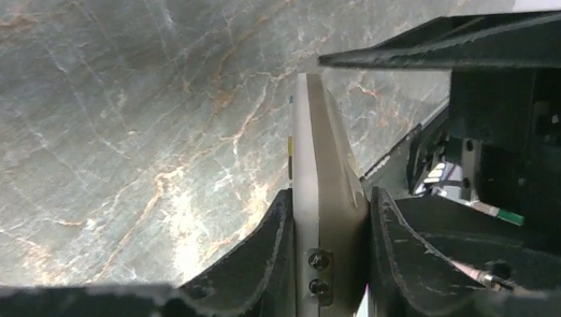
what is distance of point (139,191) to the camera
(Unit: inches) Approximately 8.2 inches.
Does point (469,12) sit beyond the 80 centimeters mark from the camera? No.
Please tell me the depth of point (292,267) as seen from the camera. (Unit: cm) Approximately 11.5 centimeters.
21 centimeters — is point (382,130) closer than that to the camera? No.
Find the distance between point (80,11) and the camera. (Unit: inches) Approximately 6.2 inches.
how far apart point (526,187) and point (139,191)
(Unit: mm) Approximately 167 millimeters.
